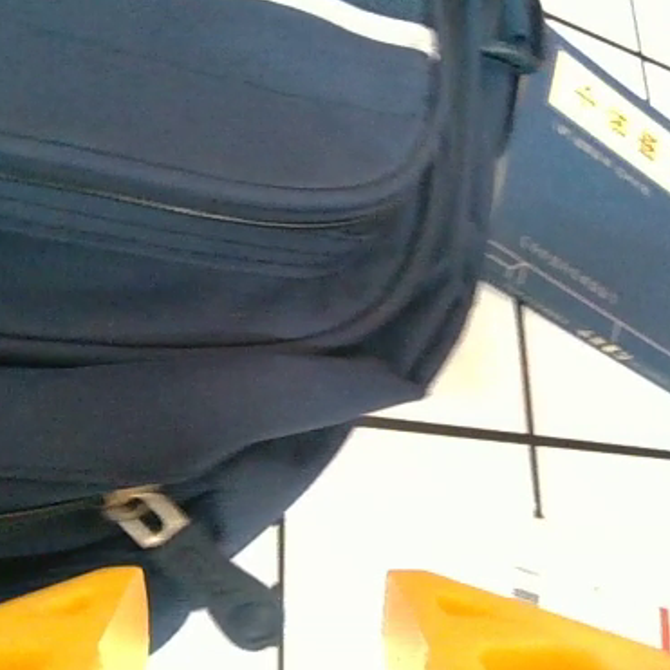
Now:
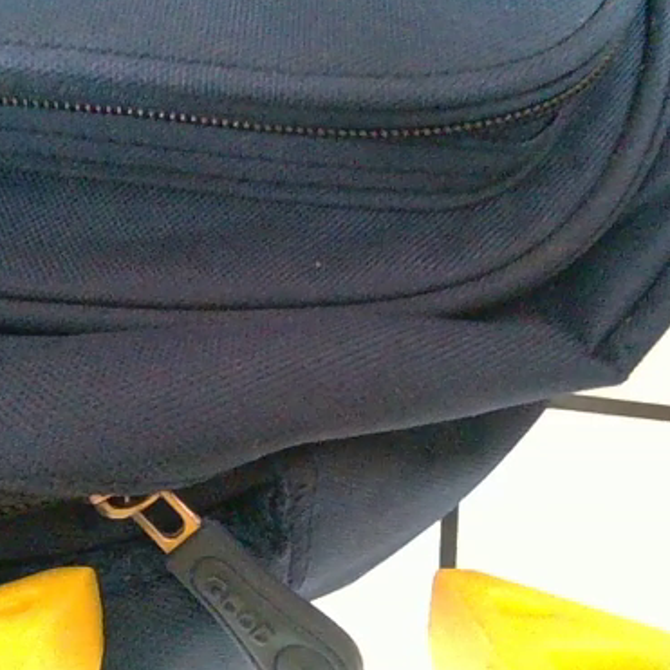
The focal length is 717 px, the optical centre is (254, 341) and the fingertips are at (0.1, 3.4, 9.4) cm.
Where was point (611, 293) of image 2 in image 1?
[413, 339]
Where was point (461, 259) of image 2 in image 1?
[325, 313]
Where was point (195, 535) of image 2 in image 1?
[183, 531]
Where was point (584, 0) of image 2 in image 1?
[401, 147]
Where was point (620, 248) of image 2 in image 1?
[417, 310]
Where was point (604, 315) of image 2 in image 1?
[410, 353]
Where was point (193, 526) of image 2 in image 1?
[180, 524]
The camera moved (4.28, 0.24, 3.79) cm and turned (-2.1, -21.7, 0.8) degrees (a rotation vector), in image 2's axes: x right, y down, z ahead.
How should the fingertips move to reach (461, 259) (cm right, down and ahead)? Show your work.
Same point in image 1: (325, 313)
Lens distortion: small
Corrected for the turn = (325, 313) rotated by (2.1, 21.7, -0.8) degrees = (625, 278)
Parallax in x = 625 - 461 = 164 px
Pixels from centre = 625 - 254 = 371 px
Depth = (focal length * move right - pixels from centre * move ahead) / parallax = (717 * 4.28 - 371 * 3.79) / 164 = (3068.76 - 1406.09) / 164 = 1662.67 / 164 = 10.1 cm
Right of the camera = (x - centre x) * depth / focal length = (461 - 254) * 10.1 / 717 = 2.9 cm
Down from the camera = (y - centre y) * depth / focal length = (259 - 341) * 10.1 / 717 = -1.2 cm
Offset = (right, down, depth) - fingertips = (2.9, -1.2, 10.1) - (0.1, 3.4, 9.4) = (2.8, -4.6, 0.7) cm
Between the fingers? no
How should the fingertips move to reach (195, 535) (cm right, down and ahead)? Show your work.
Same point in image 1: (183, 531)
Lens distortion: small
Corrected for the turn = (183, 531) rotated by (2.1, 21.7, -0.8) degrees = (462, 508)
Parallax in x = 462 - 195 = 267 px
Pixels from centre = 462 - 254 = 208 px
Depth = (focal length * move right - pixels from centre * move ahead) / parallax = (717 * 4.28 - 208 * 3.79) / 267 = (3068.76 - 788.32) / 267 = 2280.44 / 267 = 8.5 cm
Right of the camera = (x - centre x) * depth / focal length = (195 - 254) * 8.5 / 717 = -0.7 cm
Down from the camera = (y - centre y) * depth / focal length = (535 - 341) * 8.5 / 717 = 2.3 cm
Offset = (right, down, depth) - fingertips = (-0.7, 2.3, 8.5) - (0.1, 3.4, 9.4) = (-0.8, -1.1, -0.9) cm
Between the fingers? maybe
